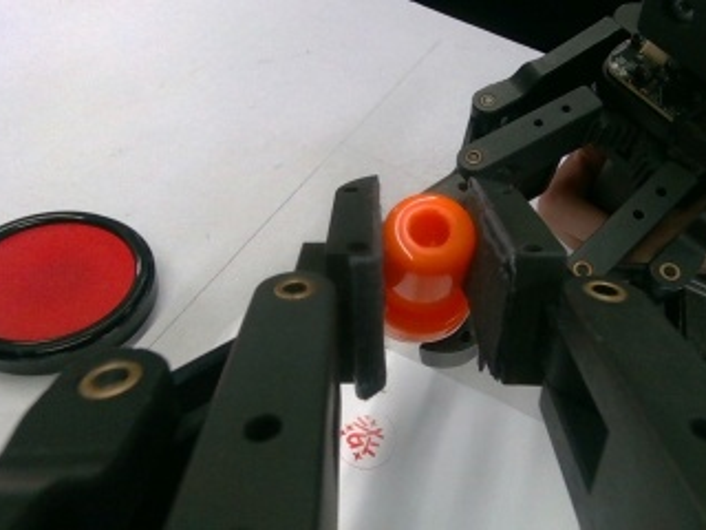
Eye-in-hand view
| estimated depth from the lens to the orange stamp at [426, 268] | 97 mm. |
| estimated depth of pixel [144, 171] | 245 mm. |
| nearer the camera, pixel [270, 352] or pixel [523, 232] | Pixel [270, 352]. |
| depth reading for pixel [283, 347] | 65 mm. |
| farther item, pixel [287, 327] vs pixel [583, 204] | Pixel [583, 204]. |
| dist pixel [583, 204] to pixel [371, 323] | 133 mm. |
